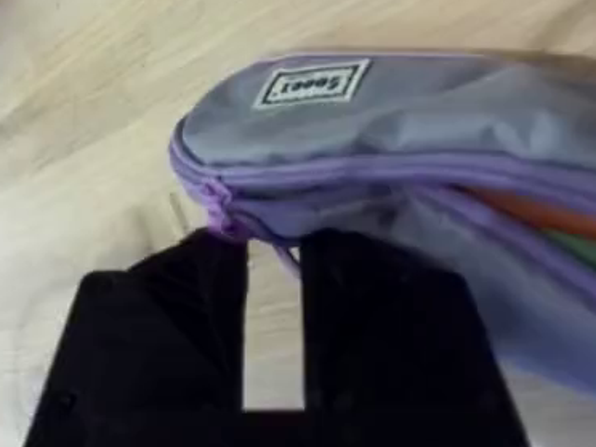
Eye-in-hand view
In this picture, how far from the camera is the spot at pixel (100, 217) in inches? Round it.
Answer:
14
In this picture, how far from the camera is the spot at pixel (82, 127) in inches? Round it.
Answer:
14
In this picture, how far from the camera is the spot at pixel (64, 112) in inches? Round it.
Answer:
14
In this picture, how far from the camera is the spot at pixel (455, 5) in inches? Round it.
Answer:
9
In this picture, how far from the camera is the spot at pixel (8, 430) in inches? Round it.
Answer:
18
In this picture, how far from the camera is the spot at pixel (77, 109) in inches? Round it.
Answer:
14
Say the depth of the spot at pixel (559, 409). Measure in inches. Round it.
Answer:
9
